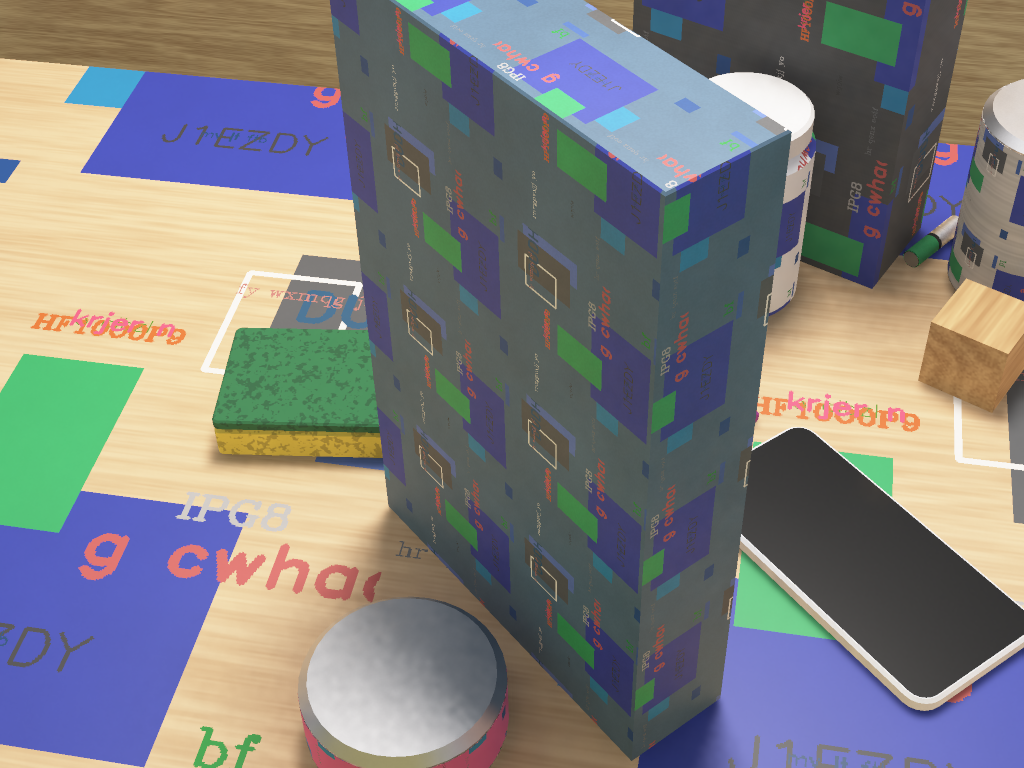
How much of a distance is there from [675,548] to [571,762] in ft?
0.427

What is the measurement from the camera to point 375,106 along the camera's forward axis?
55.5 centimetres

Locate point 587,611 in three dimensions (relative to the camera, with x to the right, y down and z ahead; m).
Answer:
(0.029, 0.089, 0.601)

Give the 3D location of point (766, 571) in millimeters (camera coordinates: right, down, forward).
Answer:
(115, 85, 699)

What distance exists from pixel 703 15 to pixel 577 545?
0.338 metres

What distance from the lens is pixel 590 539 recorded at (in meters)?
0.570

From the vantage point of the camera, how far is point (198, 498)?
742 mm

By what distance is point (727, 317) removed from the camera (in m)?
0.487

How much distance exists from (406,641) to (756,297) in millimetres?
231

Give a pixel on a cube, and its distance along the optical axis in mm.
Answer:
[975, 346], 753 mm

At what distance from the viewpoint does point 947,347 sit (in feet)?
2.508

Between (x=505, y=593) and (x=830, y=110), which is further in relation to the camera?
(x=830, y=110)

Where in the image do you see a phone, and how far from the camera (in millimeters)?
[873,572], 690 millimeters

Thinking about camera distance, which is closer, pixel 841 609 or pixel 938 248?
pixel 841 609

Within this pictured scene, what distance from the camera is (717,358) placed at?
1.632 feet

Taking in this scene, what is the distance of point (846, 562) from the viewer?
2.279 feet

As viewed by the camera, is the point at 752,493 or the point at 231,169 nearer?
the point at 752,493

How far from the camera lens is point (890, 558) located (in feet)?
2.283

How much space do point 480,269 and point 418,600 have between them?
171 millimetres
